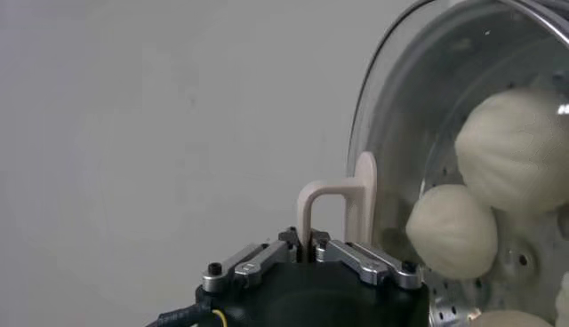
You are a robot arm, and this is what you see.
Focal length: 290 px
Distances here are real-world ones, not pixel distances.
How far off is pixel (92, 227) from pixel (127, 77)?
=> Approx. 26.1 centimeters.
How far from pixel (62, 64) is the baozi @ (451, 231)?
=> Approx. 59.5 centimeters.
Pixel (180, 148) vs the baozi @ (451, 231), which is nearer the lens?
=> The baozi @ (451, 231).
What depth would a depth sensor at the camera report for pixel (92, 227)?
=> Approx. 49.9 centimeters.
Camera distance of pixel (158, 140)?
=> Approx. 48.2 centimeters.
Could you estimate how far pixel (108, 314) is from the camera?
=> Approx. 50.8 centimeters.
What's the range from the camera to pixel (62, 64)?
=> Approx. 47.4 centimeters.
